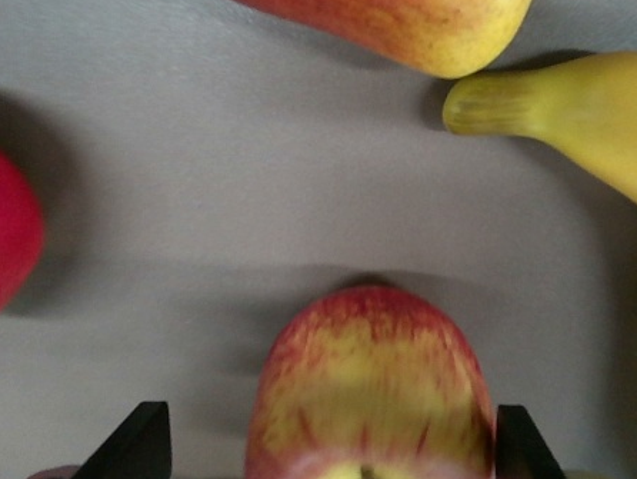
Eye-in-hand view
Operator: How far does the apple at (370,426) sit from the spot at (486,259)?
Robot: 0.075 metres
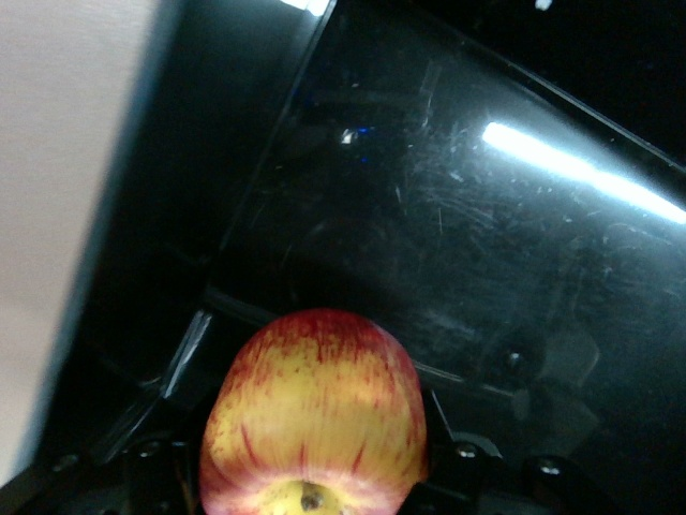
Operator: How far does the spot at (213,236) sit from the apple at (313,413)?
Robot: 0.109 metres
